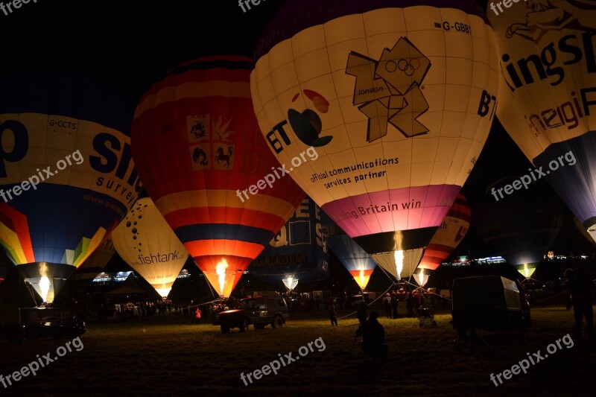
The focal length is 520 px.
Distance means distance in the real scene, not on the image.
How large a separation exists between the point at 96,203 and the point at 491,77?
14.2 meters

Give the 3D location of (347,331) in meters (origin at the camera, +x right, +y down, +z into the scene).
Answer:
(1.34, 3.61, 14.09)

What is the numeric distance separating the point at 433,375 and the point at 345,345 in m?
3.98

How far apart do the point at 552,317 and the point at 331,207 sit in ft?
25.3

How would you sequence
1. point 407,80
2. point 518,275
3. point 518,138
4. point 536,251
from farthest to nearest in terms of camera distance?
point 518,275
point 536,251
point 518,138
point 407,80

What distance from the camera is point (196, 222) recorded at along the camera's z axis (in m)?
18.7

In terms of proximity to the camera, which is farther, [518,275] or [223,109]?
[518,275]

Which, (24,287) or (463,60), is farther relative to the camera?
(24,287)

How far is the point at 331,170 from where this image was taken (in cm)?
1377

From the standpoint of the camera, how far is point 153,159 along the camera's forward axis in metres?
19.1

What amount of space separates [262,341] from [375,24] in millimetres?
8192

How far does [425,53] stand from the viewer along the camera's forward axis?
1270 centimetres

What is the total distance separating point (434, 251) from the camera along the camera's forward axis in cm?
3353

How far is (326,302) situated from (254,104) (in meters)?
21.6

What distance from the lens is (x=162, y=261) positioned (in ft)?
89.4

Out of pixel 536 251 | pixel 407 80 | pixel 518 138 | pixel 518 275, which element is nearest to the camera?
pixel 407 80

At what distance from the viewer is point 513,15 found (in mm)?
15641

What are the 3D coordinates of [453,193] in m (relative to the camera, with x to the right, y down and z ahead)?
(4.15, -0.14, 13.91)

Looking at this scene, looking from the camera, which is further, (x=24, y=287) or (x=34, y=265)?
(x=24, y=287)

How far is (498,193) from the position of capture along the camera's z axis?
3441cm

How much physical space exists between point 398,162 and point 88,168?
11.9 meters

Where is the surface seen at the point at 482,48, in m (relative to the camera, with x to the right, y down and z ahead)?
(4.86, -3.95, 13.72)

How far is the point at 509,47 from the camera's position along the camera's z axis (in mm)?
15461
